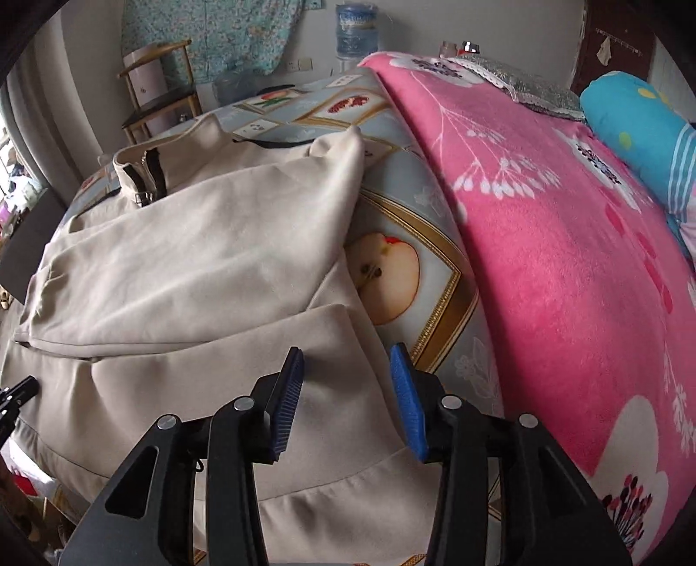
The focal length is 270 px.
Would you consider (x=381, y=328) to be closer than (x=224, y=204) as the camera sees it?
Yes

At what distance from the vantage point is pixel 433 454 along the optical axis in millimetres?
64

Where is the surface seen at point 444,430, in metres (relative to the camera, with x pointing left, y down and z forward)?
(-0.030, 0.043, 0.070)

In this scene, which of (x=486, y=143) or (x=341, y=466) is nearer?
(x=341, y=466)

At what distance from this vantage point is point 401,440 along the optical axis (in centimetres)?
11.2

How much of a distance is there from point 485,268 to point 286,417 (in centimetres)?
17.9

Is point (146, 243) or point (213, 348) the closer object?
point (213, 348)

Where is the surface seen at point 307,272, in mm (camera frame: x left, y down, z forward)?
(22, -9, 155)

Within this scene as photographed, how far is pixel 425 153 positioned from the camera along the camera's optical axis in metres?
0.274

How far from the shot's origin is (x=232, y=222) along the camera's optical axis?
198 millimetres

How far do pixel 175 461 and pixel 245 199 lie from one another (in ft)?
0.670

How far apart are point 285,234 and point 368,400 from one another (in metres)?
0.124

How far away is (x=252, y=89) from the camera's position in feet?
4.218

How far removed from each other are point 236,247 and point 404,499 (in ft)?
0.617

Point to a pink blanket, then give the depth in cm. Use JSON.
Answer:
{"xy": [566, 261], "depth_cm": 15.4}

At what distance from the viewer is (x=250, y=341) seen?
0.131 m

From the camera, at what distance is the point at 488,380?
13.5cm

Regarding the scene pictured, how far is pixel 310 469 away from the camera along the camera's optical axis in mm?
102
